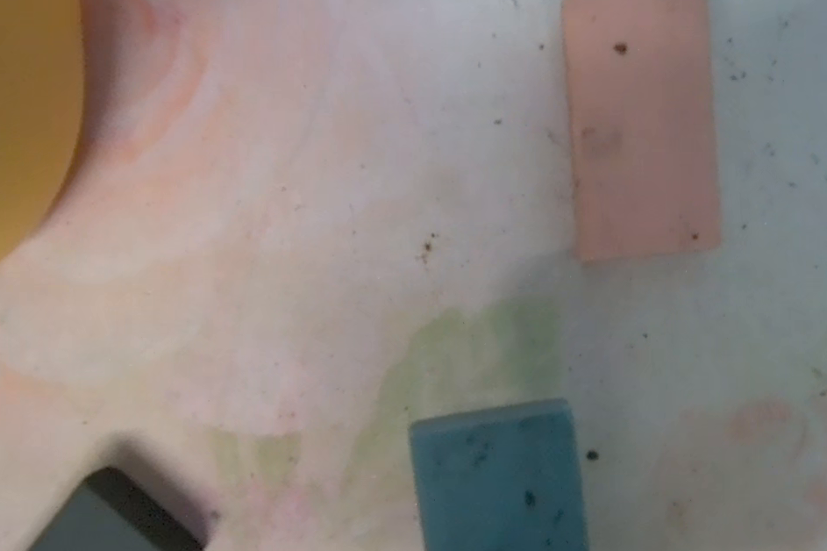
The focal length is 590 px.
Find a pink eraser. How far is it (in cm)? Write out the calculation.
Location: (634, 30)
Opposite edges: (570, 123), (712, 114)
Apparent span = √((712 − 570)² + (123 − 114)²) = 142 px
Real span ≈ 2.5 cm
Distance = focal length × real span ÷ apparent span = 590 × 2.5 ÷ 142 = 10.4 cm
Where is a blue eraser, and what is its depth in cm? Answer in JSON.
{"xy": [500, 494], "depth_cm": 8.6}
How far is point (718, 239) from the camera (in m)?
0.106
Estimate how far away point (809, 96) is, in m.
0.113
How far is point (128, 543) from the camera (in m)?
0.112
